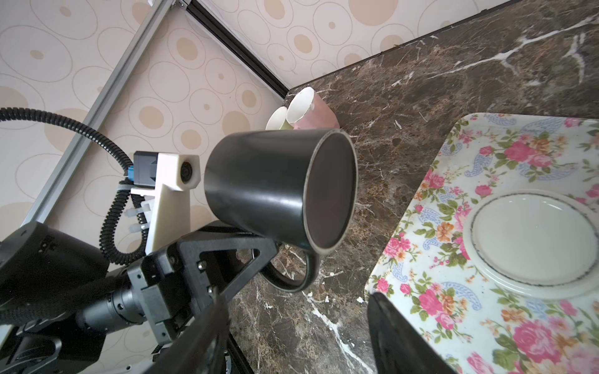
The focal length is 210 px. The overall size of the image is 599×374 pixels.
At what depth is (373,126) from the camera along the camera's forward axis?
0.433 metres

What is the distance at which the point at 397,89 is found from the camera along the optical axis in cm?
42.5

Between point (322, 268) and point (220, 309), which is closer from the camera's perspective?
point (220, 309)

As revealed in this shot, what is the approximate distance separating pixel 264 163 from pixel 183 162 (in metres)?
0.108

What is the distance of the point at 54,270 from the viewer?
0.158m

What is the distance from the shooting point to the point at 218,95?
69.9 centimetres

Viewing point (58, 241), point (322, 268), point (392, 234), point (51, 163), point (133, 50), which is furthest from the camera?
point (133, 50)

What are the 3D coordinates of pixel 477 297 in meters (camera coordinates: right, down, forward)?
(0.197, 0.116, 0.231)

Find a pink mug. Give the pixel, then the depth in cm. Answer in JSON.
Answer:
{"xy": [317, 114], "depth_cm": 43.4}

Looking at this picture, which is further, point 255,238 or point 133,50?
point 133,50

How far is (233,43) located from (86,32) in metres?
0.358

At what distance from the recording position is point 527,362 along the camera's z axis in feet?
0.633

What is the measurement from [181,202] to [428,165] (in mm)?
340

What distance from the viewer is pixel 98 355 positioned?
0.199m

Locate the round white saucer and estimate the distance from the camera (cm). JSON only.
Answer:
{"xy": [531, 239], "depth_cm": 16.4}

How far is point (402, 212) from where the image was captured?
327 mm

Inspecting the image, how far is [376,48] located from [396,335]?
61.6 cm

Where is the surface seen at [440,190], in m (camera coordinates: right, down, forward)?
(0.200, 0.006, 0.299)

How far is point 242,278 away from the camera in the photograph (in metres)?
0.173
